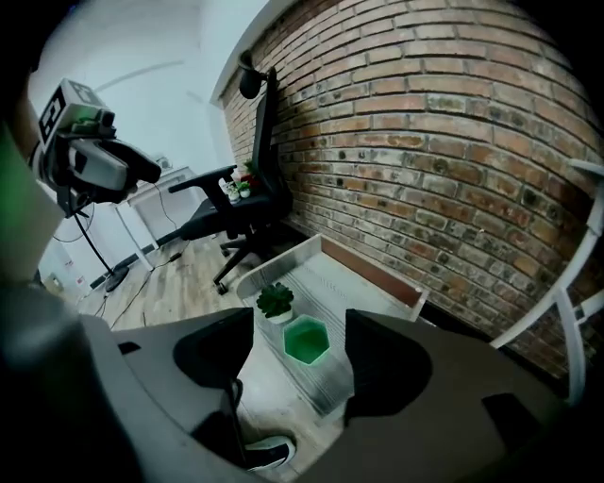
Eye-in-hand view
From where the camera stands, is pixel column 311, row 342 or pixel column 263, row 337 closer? pixel column 311, row 342
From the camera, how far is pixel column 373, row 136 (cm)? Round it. 39 cm
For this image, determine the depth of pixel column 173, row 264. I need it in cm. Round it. 109 cm
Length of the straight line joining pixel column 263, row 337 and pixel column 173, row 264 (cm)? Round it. 140 cm
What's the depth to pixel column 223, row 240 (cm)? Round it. 134 cm
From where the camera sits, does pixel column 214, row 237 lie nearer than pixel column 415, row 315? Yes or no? no
